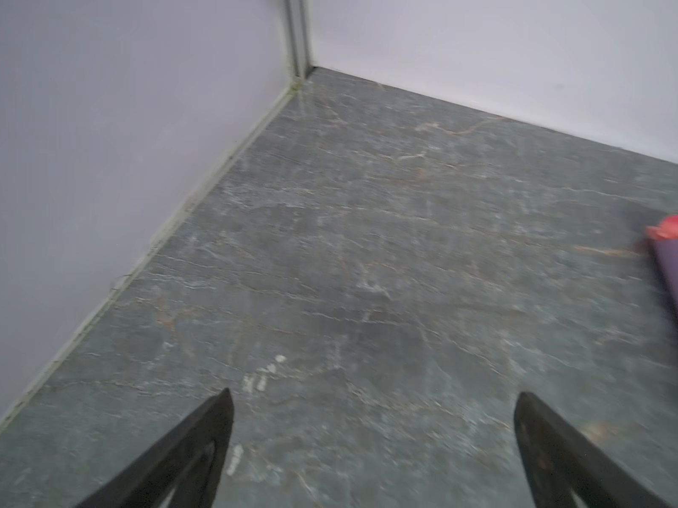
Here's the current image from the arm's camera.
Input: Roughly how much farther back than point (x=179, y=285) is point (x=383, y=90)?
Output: 15.0cm
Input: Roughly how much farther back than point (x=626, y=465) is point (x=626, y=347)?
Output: 3.9cm
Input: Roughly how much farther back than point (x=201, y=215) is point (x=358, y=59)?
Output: 12.9cm
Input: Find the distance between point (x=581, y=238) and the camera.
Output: 29.2cm
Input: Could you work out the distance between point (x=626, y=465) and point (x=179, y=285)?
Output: 39.3cm
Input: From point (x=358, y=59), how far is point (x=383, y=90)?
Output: 7.1cm
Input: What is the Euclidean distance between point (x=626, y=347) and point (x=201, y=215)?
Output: 43.3cm
